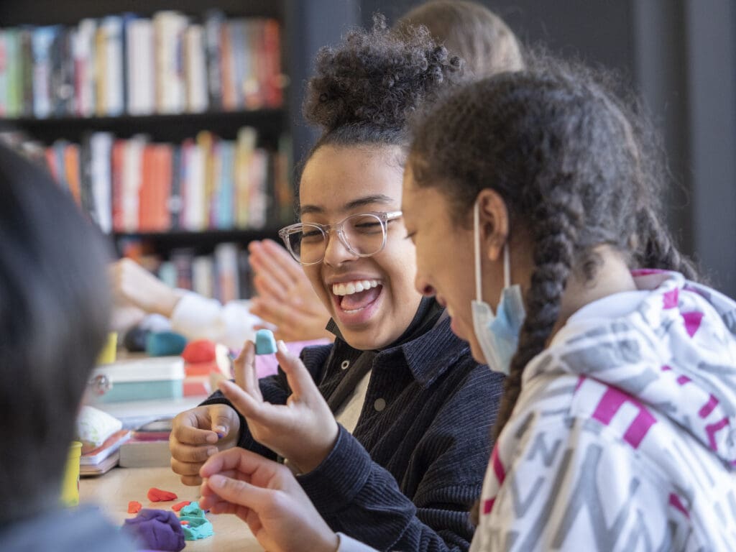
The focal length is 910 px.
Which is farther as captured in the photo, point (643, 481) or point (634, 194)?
point (634, 194)

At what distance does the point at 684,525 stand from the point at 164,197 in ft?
8.90

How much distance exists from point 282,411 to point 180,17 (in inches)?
101

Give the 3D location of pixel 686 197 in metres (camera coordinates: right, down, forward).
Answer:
(1.02, -0.25, 2.91)

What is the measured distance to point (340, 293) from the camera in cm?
127

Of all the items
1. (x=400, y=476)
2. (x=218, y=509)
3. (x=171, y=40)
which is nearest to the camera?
(x=218, y=509)

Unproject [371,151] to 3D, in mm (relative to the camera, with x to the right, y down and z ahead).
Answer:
(4, -170, 1240)

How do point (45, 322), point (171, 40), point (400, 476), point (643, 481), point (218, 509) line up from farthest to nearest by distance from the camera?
point (171, 40)
point (400, 476)
point (218, 509)
point (643, 481)
point (45, 322)

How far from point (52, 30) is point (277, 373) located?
85.1 inches

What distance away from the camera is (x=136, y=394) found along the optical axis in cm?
165

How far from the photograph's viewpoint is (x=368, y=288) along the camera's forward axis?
1258mm

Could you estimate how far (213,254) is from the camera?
3.31m

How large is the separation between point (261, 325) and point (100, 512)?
63.7 inches

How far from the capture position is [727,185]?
9.31 feet

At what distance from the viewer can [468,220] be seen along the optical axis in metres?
0.80

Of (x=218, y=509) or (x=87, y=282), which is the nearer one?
(x=87, y=282)

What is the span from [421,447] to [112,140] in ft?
8.12

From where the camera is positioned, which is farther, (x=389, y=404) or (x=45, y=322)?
(x=389, y=404)

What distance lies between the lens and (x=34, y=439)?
491mm

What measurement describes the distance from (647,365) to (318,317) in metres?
1.34

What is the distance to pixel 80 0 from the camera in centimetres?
328

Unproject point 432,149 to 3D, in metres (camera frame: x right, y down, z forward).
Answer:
(0.06, -0.12, 0.84)

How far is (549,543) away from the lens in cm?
66
